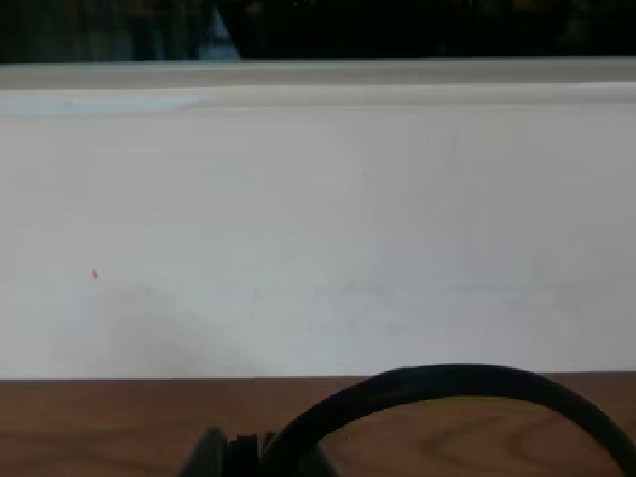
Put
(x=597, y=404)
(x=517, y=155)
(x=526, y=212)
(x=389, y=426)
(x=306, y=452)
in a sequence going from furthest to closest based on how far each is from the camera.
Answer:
1. (x=597, y=404)
2. (x=389, y=426)
3. (x=526, y=212)
4. (x=517, y=155)
5. (x=306, y=452)

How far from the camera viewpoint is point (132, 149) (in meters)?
0.504

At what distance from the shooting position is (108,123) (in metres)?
0.489

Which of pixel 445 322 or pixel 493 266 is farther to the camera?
pixel 445 322

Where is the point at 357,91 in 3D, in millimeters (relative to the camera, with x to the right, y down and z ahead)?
(33, -130, 503)

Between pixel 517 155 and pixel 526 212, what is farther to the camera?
pixel 526 212

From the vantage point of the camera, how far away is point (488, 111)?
522 mm

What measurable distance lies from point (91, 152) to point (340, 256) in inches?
10.66

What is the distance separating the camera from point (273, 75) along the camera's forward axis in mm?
507

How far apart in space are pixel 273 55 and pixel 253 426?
0.404m

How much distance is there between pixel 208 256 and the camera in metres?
0.578

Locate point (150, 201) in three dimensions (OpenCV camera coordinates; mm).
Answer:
(-166, -36, 536)

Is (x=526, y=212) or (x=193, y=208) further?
(x=526, y=212)

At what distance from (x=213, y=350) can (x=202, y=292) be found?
9.1 centimetres

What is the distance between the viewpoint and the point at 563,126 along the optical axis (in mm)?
536

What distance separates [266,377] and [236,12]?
422 millimetres

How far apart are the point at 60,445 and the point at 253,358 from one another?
0.792 feet

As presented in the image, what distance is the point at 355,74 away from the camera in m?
0.515

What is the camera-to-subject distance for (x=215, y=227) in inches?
22.05

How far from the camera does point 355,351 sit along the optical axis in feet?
2.218

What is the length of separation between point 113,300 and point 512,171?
1.437 feet

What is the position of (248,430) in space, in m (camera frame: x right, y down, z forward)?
(-0.081, 0.220, 0.623)

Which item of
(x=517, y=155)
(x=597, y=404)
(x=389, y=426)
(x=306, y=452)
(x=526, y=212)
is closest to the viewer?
(x=306, y=452)
